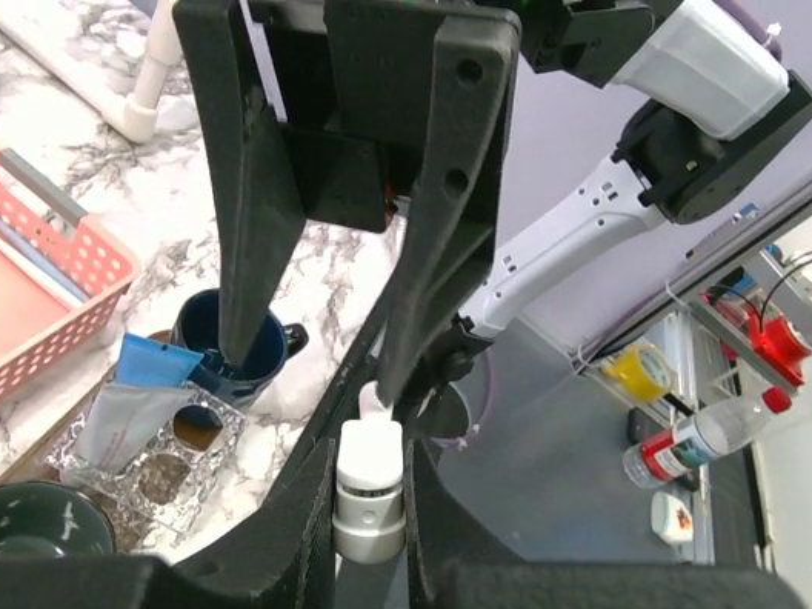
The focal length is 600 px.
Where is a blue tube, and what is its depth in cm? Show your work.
Position in the image: (148, 362)
Opposite edges: (120, 357), (190, 375)
Span in pixels = √((190 - 120)² + (375 - 357)²) = 72 px
Actual span ≈ 4.1 cm
Depth = focal length · actual span / span in pixels = 600 · 4.1 / 72 = 34.2 cm
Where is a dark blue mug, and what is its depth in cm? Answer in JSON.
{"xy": [237, 385], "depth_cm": 45.1}
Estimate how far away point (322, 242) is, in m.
0.759
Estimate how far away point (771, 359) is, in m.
1.349
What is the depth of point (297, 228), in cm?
25.9
